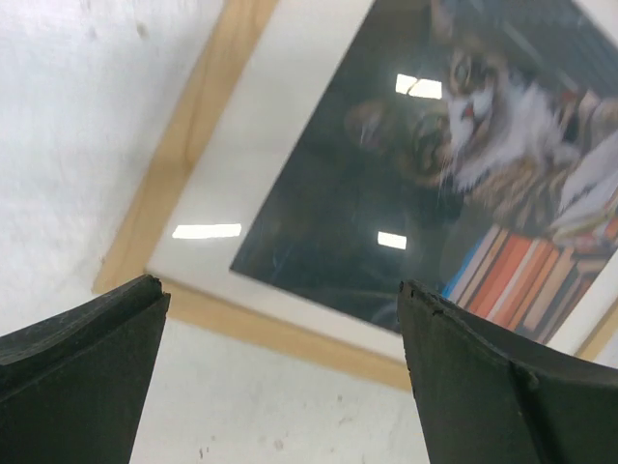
**What distance separates pixel (407, 227) from pixel (67, 145)?
A. 2.0 inches
B. 8.7 inches
C. 18.4 inches
D. 4.1 inches**
B. 8.7 inches

**Which one is less deep in the scene, pixel (244, 67) or pixel (509, 141)?
A. pixel (509, 141)
B. pixel (244, 67)**
B. pixel (244, 67)

**how far away is pixel (46, 151) from the camera in this shot
A. 3.5 inches
B. 8.5 inches
C. 5.5 inches**
B. 8.5 inches

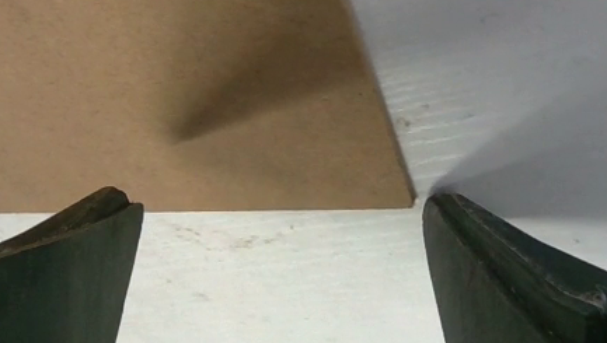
**What distance separates pixel (87, 158) from pixel (226, 272)?
A. 7.0 inches
B. 4.8 inches
C. 2.3 inches
D. 3.3 inches**
C. 2.3 inches

**Which one is less deep in the scene, pixel (475, 114) or pixel (226, 272)?
A. pixel (475, 114)
B. pixel (226, 272)**
A. pixel (475, 114)

**how far away is pixel (278, 241) from the camera in this shot
A. 11.8 inches
B. 19.5 inches
C. 32.2 inches
D. 7.2 inches**
D. 7.2 inches

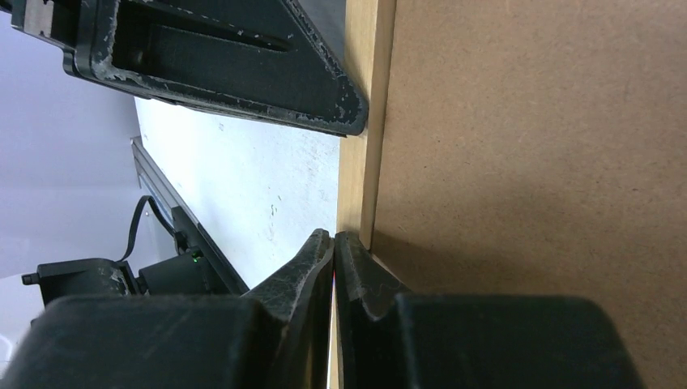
**What distance separates pixel (72, 198) from pixel (547, 71)?
A. 12.2 inches
B. 17.6 inches
C. 25.4 inches**
C. 25.4 inches

**Which one is less deep in the scene, pixel (72, 198) or pixel (228, 60)?
A. pixel (228, 60)
B. pixel (72, 198)**
A. pixel (228, 60)

**how far away is pixel (635, 342) from the camera in this shot
A. 5.5 inches
B. 8.2 inches
C. 3.6 inches**
C. 3.6 inches

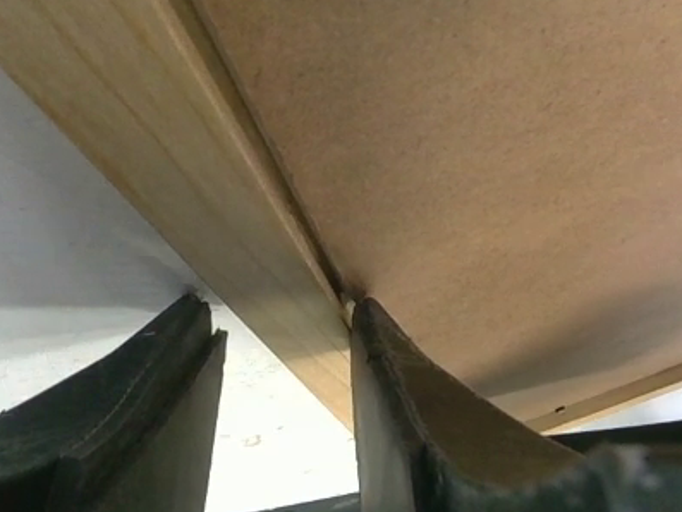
**What distance separates pixel (378, 176) from pixel (490, 385)?
A. 3.9 inches
B. 6.3 inches**
B. 6.3 inches

**Which one is less deep in the scene, pixel (445, 93) or pixel (294, 280)?
A. pixel (294, 280)
B. pixel (445, 93)**
B. pixel (445, 93)

**how far away is pixel (490, 385) from the camera in this shot
A. 5.7 inches
B. 3.1 inches
C. 1.7 inches
D. 10.4 inches**
D. 10.4 inches

